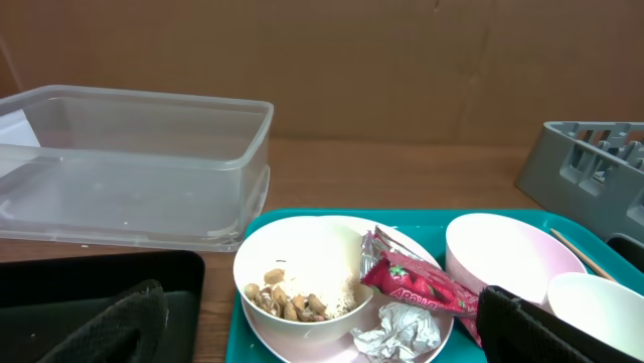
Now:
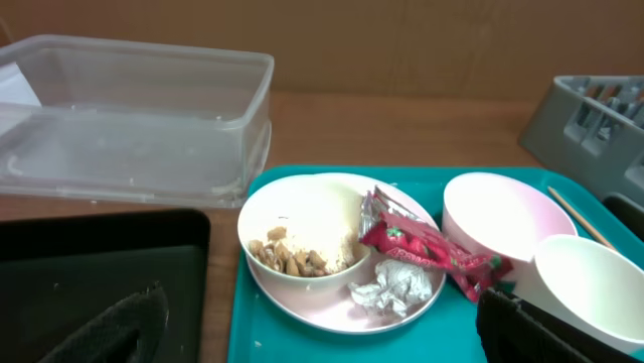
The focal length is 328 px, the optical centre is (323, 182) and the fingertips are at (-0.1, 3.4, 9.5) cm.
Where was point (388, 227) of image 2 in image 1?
[391, 266]
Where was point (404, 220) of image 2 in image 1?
[407, 259]
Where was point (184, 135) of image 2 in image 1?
[182, 175]
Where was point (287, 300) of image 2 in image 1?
[284, 350]
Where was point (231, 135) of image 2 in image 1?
[230, 176]
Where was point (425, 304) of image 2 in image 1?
[434, 352]
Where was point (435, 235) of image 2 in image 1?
[440, 275]
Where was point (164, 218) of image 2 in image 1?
[156, 260]
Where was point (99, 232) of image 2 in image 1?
[86, 275]
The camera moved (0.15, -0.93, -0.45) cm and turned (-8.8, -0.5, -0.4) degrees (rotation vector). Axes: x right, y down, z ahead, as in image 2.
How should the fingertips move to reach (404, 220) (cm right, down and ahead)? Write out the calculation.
Match in image 1: (407, 259)
Lens distortion: small
Corrected for the turn = (407, 259) rotated by (8.8, 0.5, 0.4) degrees = (408, 208)
Disparity in y = 208 - 220 = -12 px
Pixels from centre = 208 - 182 = 26 px
Depth = (focal length · move down - pixels from centre · move ahead) / disparity = (328 · (-0.93) - 26 · (-0.45)) / (-12) = (-305.04 - (-11.7)) / (-12) = -293.34 / (-12) = 24.4 cm
Right of the camera = (x - centre x) · depth / focal length = (404 - 323) · 24.4 / 328 = 6.0 cm
Down from the camera = (y - centre y) · depth / focal length = (220 - 182) · 24.4 / 328 = 2.8 cm
From the fingertips = (right, down, depth) - fingertips = (6.0, 2.8, 24.4) - (-0.1, 3.4, 9.5) = (6.1, -0.6, 14.9) cm
Between the fingers? no
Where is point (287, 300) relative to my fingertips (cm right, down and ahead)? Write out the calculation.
Match in image 1: (284, 350)
Lens distortion: small
Corrected for the turn = (284, 350) rotated by (8.8, 0.5, 0.4) degrees = (288, 290)
Disparity in y = 290 - 300 = -10 px
Pixels from centre = 290 - 182 = 108 px
Depth = (focal length · move down - pixels from centre · move ahead) / disparity = (328 · (-0.93) - 108 · (-0.45)) / (-10) = (-305.04 - (-48.6)) / (-10) = -256.44 / (-10) = 25.6 cm
Right of the camera = (x - centre x) · depth / focal length = (287 - 323) · 25.6 / 328 = -2.8 cm
Down from the camera = (y - centre y) · depth / focal length = (300 - 182) · 25.6 / 328 = 9.2 cm
From the fingertips = (right, down, depth) - fingertips = (-2.8, 9.2, 25.6) - (-0.1, 3.4, 9.5) = (-2.7, 5.8, 16.1) cm
Between the fingers? no
